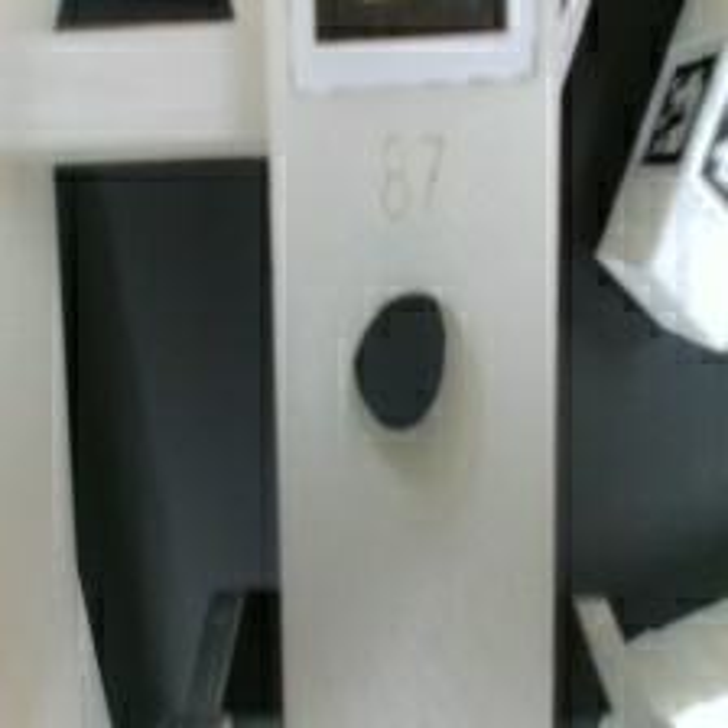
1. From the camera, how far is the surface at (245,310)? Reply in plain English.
Maybe 17.9 cm.
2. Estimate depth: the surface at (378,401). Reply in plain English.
That's 18.4 cm.
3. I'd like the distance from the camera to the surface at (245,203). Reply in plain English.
Approximately 17.6 cm.
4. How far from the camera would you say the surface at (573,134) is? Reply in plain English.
I'd estimate 17.7 cm.
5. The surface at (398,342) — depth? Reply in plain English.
18.3 cm.
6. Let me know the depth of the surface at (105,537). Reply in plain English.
18.6 cm, roughly.
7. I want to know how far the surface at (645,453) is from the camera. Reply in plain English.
The surface at (645,453) sits about 18.8 cm away.
